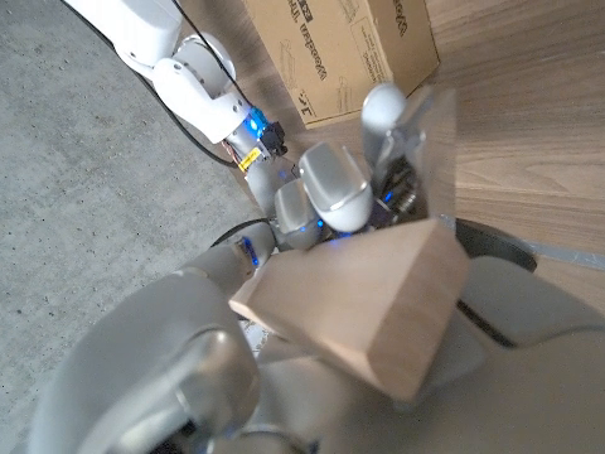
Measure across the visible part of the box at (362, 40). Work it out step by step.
Real size ≈ 15.9 cm
Edge pixels: (273, 65), (429, 23)
Apparent size = sqrt((429 - 273)^2 + (65 - 23)^2) = 162 px
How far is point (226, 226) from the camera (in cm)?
92.7
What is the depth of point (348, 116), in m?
0.289
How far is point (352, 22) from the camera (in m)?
0.222
